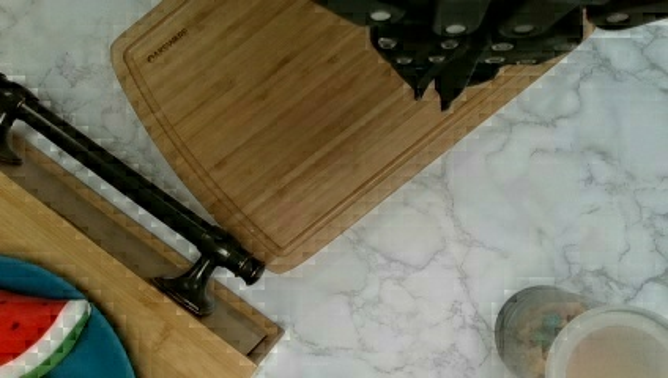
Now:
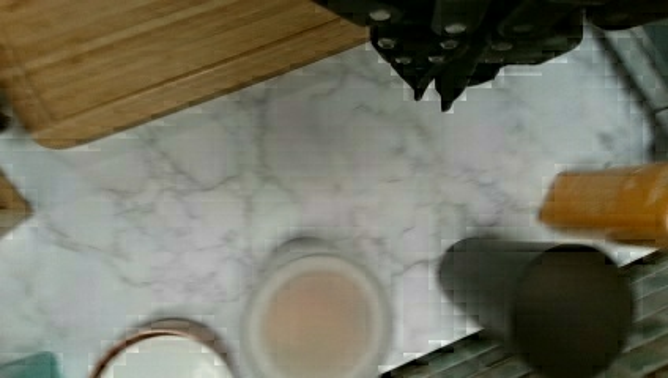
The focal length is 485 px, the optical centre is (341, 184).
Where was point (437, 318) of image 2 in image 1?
out of view
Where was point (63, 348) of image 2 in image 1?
out of view
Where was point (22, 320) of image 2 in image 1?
out of view
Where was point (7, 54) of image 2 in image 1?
[226, 205]
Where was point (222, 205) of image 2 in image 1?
[439, 280]
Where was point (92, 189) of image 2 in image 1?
[324, 298]
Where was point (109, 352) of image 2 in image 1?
out of view
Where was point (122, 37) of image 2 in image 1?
[315, 161]
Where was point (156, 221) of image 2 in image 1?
[386, 310]
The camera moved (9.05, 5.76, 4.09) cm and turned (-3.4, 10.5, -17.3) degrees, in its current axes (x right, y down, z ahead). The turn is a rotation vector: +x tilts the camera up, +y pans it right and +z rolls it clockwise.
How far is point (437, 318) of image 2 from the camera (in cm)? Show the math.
Match in image 1: out of view, so can't triangulate
Depth by eye ~ 47.8 cm
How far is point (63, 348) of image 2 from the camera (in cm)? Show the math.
Match in image 1: out of view, so can't triangulate
Depth by eye ~ 43.4 cm
